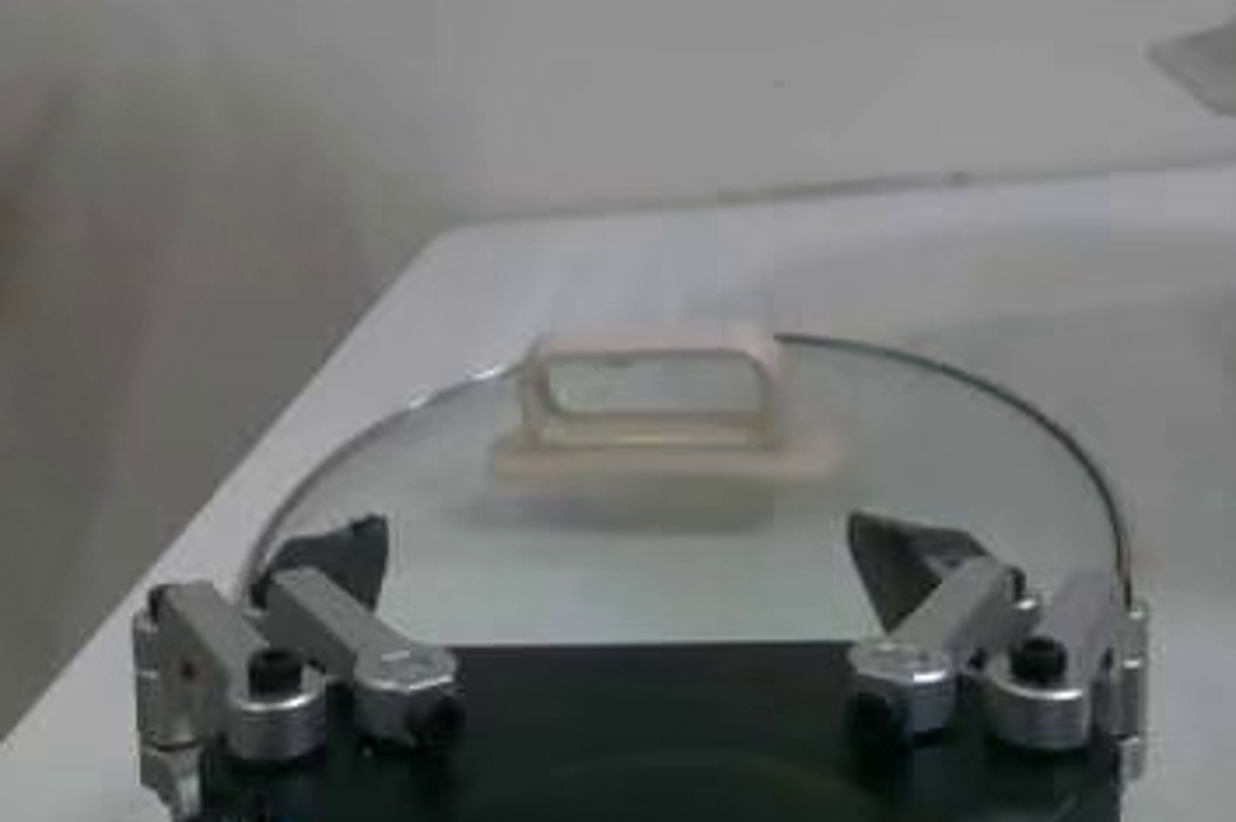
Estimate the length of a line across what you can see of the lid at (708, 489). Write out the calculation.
Physical span ≈ 28.7 cm
Edges: (294, 499), (1106, 481)
Apparent span = √((1106 - 294)² + (499 - 481)²) = 812 px
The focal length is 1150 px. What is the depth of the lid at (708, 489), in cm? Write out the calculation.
Depth = focal length · physical span / apparent span = 1150 · 28.7 / 812 = 40.6 cm
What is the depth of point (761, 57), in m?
0.69
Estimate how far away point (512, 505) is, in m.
0.41
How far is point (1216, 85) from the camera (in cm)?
33.5
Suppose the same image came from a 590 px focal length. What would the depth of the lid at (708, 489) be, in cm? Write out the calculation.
Depth = focal length · physical span / apparent span = 590 · 28.7 / 812 = 20.9 cm
